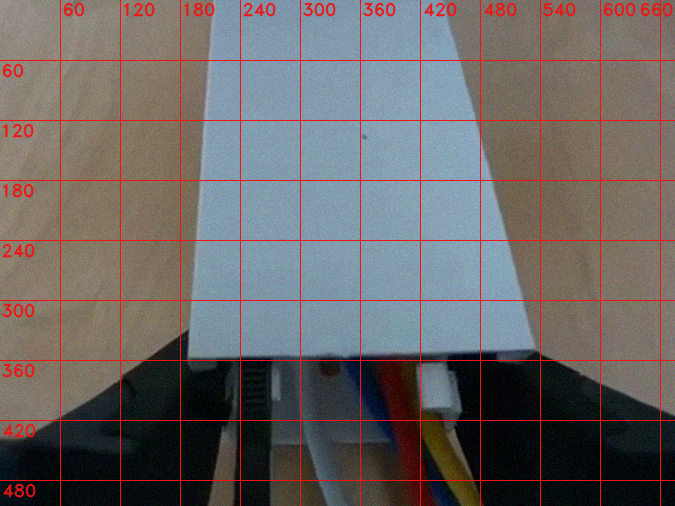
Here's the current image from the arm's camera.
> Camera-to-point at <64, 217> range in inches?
The distance from the camera to the point at <64, 217> is 5.5 in.
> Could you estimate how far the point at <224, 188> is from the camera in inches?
From where the picture was taken, the point at <224, 188> is about 3.5 in away.
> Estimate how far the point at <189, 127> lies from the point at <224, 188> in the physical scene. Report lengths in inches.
The vector from the point at <224, 188> to the point at <189, 127> has a length of 3.1 in.
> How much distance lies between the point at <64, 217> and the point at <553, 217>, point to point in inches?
Going straight from the point at <64, 217> to the point at <553, 217> covers 5.5 in.
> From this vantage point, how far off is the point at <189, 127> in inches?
From the lens, the point at <189, 127> is about 6.2 in away.
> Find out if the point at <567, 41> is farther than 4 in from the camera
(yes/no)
Yes
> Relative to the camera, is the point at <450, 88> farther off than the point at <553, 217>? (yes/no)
No
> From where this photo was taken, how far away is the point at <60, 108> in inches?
From the viewpoint of this photo, the point at <60, 108> is 6.2 in away.
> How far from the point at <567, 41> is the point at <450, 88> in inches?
Taking depth into account, the point at <450, 88> and the point at <567, 41> are 4.4 in apart.
